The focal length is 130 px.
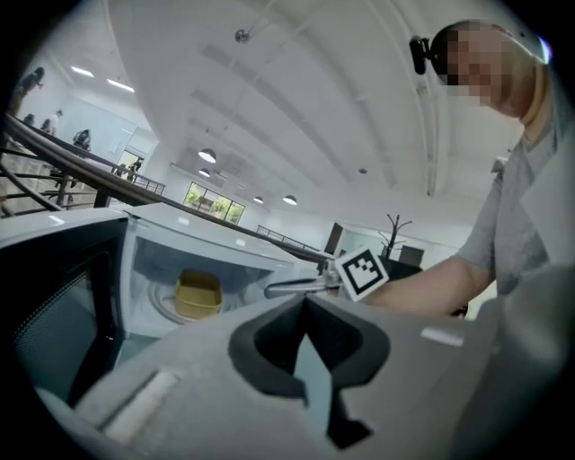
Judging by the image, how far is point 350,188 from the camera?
503.7cm

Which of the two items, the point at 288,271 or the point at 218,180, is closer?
the point at 288,271

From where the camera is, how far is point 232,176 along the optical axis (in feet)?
20.817

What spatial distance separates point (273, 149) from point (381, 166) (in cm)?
346.1

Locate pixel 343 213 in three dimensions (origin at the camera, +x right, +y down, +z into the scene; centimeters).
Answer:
(190.3, -54.1, 499.8)

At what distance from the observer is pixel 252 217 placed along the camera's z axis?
727.5 centimetres

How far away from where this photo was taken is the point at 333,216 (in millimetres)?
5267

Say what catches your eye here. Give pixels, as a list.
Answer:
- yellow container (198, 295)

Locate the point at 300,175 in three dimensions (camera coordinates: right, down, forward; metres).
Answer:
(0.279, -2.175, 5.459)

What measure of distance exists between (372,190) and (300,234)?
11.835ft

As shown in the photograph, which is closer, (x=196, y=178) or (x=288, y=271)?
(x=288, y=271)

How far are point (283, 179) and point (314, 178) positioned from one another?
4.963 feet

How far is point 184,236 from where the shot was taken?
18.4 centimetres

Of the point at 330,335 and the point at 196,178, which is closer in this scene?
the point at 330,335

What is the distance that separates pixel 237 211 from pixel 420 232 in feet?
25.509

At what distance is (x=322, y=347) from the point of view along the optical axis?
77mm

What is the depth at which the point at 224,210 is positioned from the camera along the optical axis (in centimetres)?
662.7

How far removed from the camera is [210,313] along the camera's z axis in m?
0.292
